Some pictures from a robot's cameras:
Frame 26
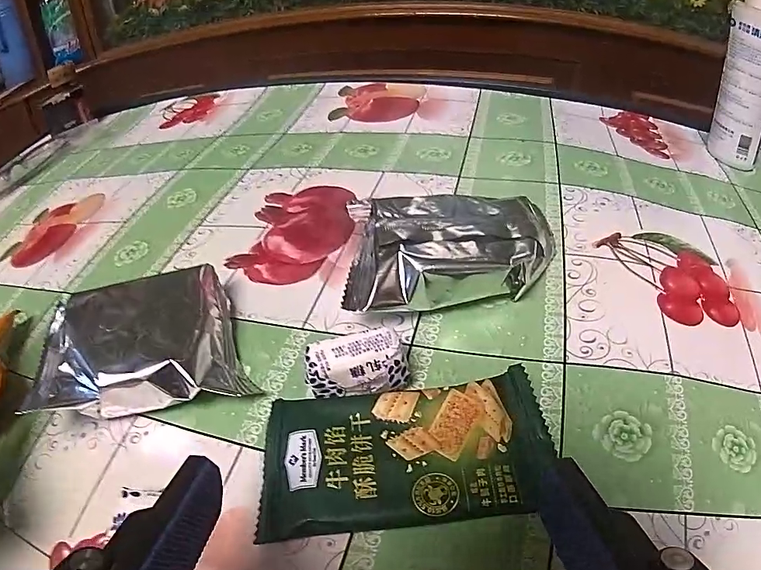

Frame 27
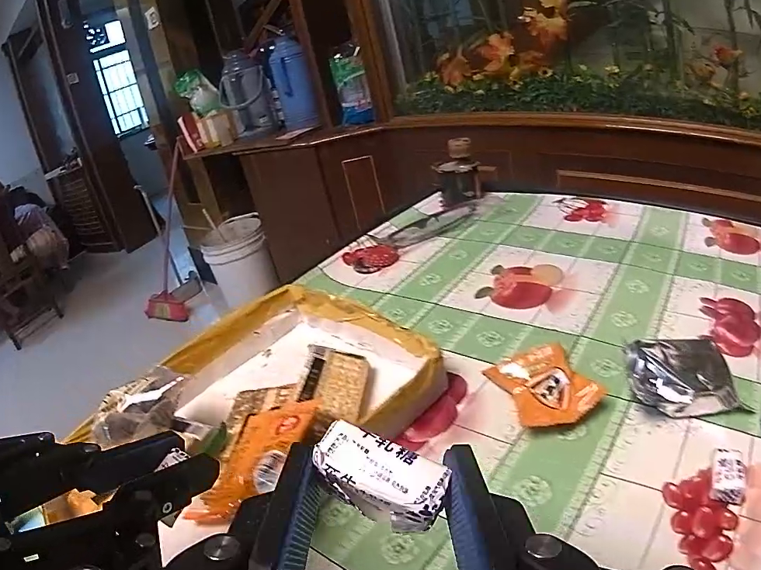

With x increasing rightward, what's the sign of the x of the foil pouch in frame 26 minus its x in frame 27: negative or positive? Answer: Negative
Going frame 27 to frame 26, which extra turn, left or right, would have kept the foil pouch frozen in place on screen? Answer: Left
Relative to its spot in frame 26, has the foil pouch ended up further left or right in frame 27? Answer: Right
